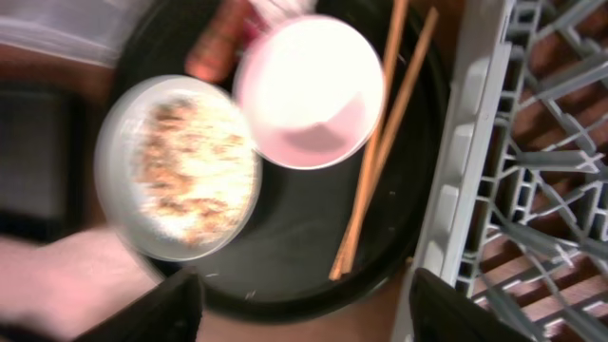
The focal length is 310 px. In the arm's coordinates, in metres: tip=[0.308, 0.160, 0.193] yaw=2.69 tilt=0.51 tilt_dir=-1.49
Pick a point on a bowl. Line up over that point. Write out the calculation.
Bowl: pixel (309, 81)
Spot straight below the gripper: (359, 211)
Error right in the image ≈ -0.048 m
Error up in the image ≈ 0.120 m
Image right, in the arm's axes = (cos(yaw), sin(yaw)) = (cos(2.69), sin(2.69)) = (-0.900, 0.436)
Image up, in the arm's axes = (-sin(yaw), cos(yaw)) = (-0.436, -0.900)
Move = error right × image right + error up × image up = -0.048 × (-0.900, 0.436) + 0.120 × (-0.436, -0.900) = (-0.009, -0.129) m
Target = tip + move = (0.308, 0.160) + (-0.009, -0.129) = (0.299, 0.031) m
Distance to move = √((-0.009)² + (-0.129)²) = 0.129 m
Lined up already (within 0.02 m)? 0.129 ≥ 0.02, so no
